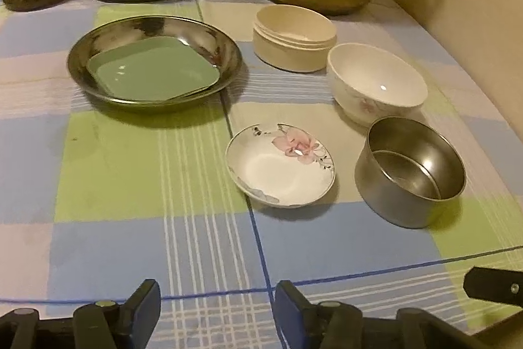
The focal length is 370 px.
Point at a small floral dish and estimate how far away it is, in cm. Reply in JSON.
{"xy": [280, 173], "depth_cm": 35.5}
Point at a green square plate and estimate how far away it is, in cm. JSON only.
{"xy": [153, 76], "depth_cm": 43.7}
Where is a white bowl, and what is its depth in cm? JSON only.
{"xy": [377, 86], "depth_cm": 40.9}
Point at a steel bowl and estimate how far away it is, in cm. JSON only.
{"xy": [412, 176], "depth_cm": 36.6}
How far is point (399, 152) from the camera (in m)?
0.373
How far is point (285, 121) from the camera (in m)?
0.404
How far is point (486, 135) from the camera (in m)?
0.433
